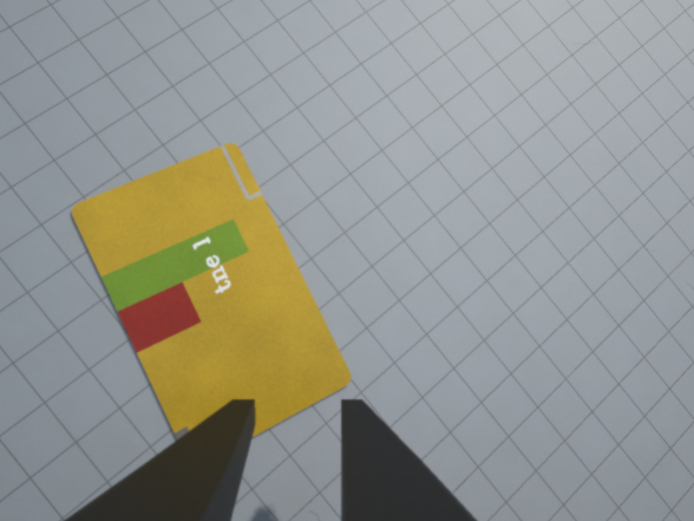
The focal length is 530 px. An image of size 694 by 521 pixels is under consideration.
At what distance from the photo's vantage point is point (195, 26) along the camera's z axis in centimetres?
17.5

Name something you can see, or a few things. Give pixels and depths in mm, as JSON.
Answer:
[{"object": "card", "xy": [210, 292], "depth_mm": 161}]

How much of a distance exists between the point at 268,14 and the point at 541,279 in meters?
0.131

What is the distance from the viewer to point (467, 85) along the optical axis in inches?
7.50

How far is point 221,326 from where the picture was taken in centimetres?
16.0

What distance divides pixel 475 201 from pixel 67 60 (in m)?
0.140

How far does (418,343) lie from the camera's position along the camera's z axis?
17.2cm

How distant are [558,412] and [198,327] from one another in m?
0.121

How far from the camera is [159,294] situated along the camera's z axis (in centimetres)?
15.8

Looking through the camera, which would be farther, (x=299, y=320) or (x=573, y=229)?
(x=573, y=229)

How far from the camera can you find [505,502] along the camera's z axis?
0.552 ft

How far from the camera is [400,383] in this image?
16.8 cm

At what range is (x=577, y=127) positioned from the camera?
196mm

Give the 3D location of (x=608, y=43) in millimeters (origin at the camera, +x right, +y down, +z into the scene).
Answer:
(102, -85, 205)

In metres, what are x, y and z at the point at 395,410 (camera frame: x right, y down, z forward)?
(0.015, 0.047, 0.167)

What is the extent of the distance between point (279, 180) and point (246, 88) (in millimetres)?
33
